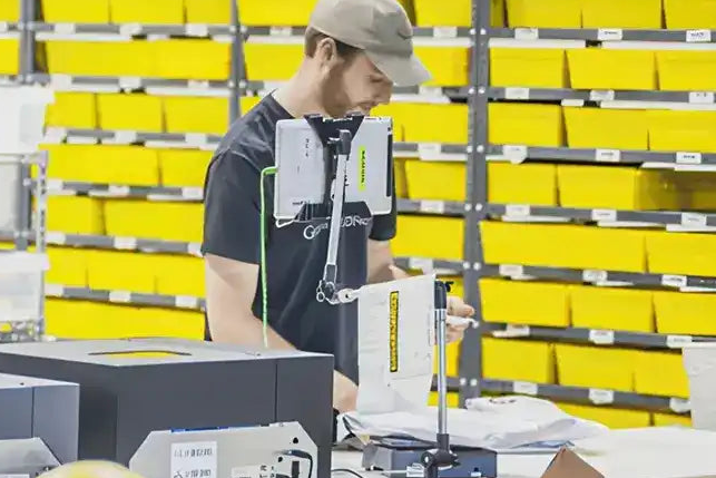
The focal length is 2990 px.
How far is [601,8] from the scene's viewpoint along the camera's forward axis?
514 inches

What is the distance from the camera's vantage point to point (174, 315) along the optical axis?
14787 millimetres

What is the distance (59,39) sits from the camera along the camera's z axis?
15462 mm

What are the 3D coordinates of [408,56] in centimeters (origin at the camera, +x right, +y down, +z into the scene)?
(12, -42, 691)

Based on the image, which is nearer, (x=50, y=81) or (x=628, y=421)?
(x=628, y=421)

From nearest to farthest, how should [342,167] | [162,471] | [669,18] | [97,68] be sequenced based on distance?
[162,471]
[342,167]
[669,18]
[97,68]

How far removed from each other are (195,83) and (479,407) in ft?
26.3

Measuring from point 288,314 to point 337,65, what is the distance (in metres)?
0.58

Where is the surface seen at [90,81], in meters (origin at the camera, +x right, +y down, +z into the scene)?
(-1.36, -0.80, 15.19)

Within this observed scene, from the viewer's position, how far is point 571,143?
13.2 m

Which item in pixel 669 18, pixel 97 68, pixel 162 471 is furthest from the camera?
pixel 97 68

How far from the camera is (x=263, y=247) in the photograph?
6.51 metres

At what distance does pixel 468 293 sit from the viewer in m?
13.5

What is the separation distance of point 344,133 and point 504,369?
24.8 ft

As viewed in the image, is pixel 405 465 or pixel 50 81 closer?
pixel 405 465

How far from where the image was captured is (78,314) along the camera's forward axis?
49.7ft

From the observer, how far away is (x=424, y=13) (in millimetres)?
13578

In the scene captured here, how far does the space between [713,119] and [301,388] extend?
7.60 meters

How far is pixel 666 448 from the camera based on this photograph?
23.7ft

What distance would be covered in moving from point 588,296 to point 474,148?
90 centimetres

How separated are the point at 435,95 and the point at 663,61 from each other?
130 centimetres

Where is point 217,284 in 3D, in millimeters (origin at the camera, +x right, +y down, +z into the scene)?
(-310, 101, 6601)

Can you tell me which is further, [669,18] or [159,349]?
[669,18]
